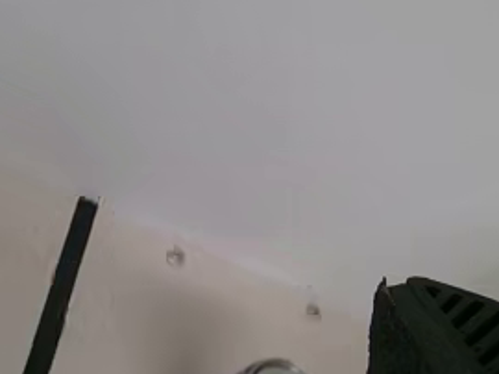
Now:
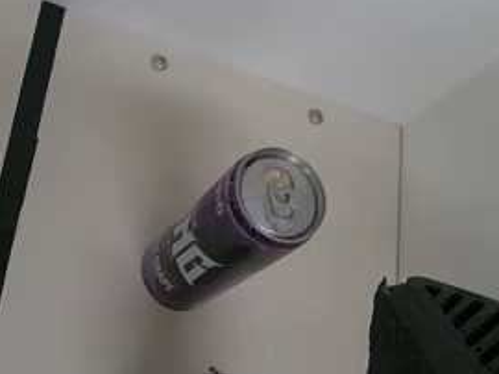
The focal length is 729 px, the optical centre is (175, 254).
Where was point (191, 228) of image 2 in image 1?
out of view
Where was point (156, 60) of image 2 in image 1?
[172, 255]
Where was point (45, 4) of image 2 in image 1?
[81, 200]
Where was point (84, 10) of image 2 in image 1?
[114, 208]
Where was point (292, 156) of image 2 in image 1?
[294, 366]
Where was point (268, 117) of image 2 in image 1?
[271, 312]
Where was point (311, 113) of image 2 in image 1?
[309, 308]
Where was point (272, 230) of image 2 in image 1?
out of view
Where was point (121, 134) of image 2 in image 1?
[138, 321]
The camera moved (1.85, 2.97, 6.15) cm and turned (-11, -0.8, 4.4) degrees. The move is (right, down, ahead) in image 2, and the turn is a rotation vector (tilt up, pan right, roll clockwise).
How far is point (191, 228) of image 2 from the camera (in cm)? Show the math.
Match in image 1: out of view, so can't triangulate
Depth ≈ 42.5 cm
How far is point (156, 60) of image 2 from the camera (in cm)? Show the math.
Match in image 1: (172, 255)
Lens distortion: small
Corrected for the turn = (172, 255) rotated by (11, 0.8, -4.4) degrees = (177, 113)
Shift in y = 113 - 60 = 53 px
Pixels from centre = 113 - 254 = -141 px
Depth = (focal length · move down - pixels from centre · move ahead) / shift = (729 · 2.97 - (-141) · 6.15) / 53 = (2165.13 - (-867.15)) / 53 = 3032.28 / 53 = 57.2 cm
